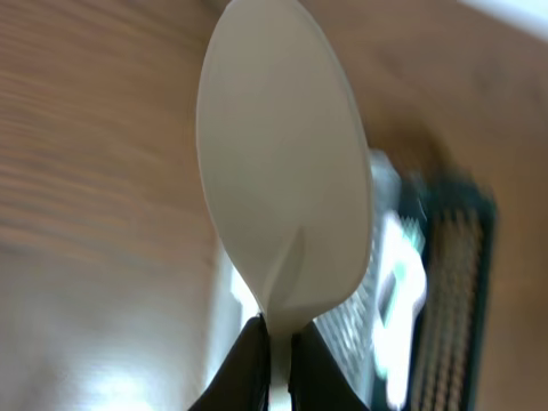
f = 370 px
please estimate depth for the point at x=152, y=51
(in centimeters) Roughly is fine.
32

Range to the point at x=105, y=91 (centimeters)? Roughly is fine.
31

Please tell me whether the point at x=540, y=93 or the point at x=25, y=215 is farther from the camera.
point at x=540, y=93

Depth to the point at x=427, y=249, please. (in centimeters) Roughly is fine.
40

